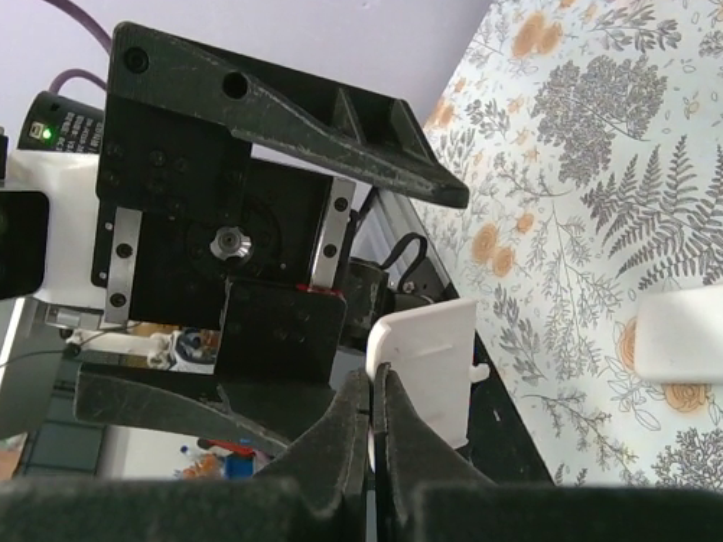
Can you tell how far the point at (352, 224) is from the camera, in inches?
9.5
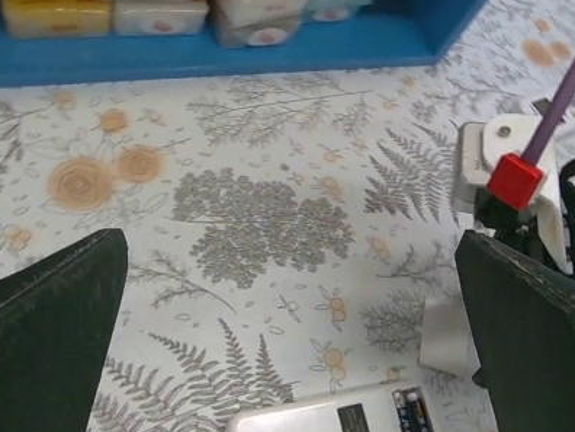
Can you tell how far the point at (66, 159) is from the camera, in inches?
14.8
